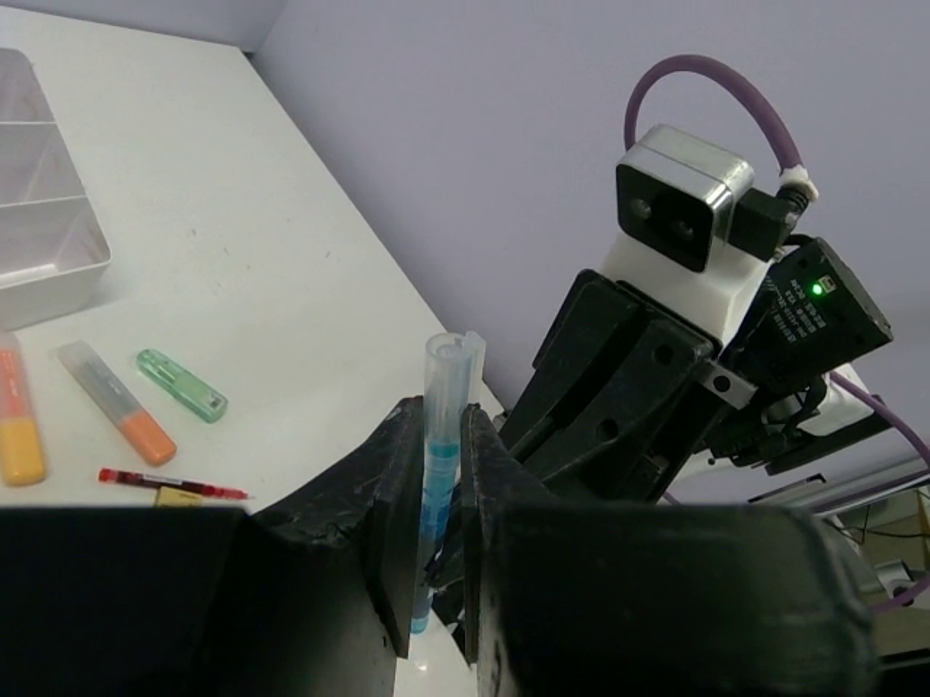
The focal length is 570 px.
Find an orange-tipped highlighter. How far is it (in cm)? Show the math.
Pixel: (116, 402)
Endpoints: (68, 344), (167, 461)
Span in the image = sqrt((167 - 68)^2 + (461 - 344)^2) = 153 px
Real span ≈ 12.1 cm
Depth = focal length * real span / span in the image = 570 * 12.1 / 153 = 45.1 cm
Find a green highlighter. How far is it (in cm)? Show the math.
Pixel: (183, 384)
Endpoints: (140, 353), (222, 415)
Span in the image = sqrt((222 - 140)^2 + (415 - 353)^2) = 103 px
Real span ≈ 8.6 cm
Depth = focal length * real span / span in the image = 570 * 8.6 / 103 = 47.6 cm
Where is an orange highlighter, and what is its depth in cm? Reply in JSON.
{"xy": [16, 430], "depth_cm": 38.7}
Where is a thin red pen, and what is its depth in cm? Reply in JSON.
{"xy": [172, 481], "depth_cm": 45.2}
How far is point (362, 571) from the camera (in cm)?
6.6
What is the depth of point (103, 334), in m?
0.480
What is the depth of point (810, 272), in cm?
24.4
